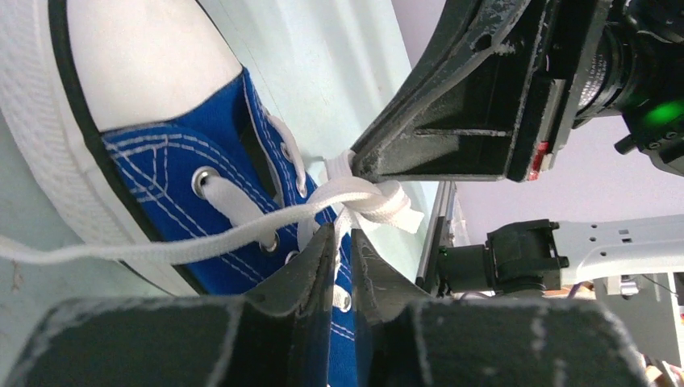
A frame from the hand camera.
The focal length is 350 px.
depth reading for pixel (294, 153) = 14.7 centimetres
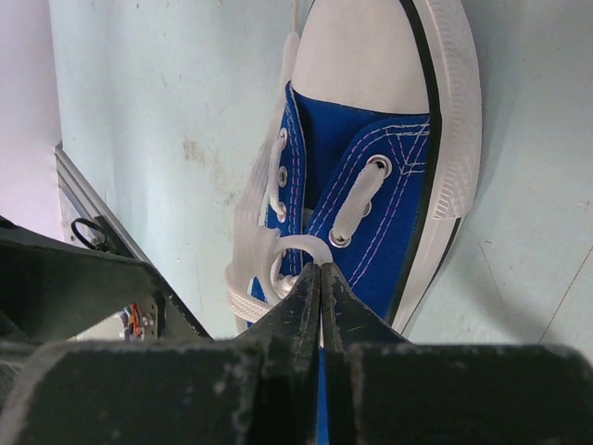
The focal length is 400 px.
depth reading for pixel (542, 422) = 2.9 centimetres
